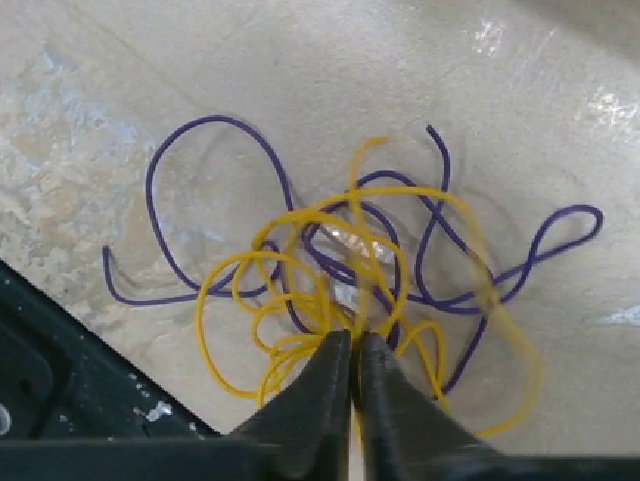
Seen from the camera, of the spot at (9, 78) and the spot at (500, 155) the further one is the spot at (9, 78).
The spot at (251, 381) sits 20.4 centimeters from the camera.
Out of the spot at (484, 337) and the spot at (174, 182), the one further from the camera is the spot at (174, 182).
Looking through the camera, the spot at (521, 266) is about 16.9 centimeters away.
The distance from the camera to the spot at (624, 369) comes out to 16.0 centimeters.
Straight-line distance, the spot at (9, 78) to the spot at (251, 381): 14.7 centimeters.
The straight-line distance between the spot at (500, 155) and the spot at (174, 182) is 11.1 centimeters.
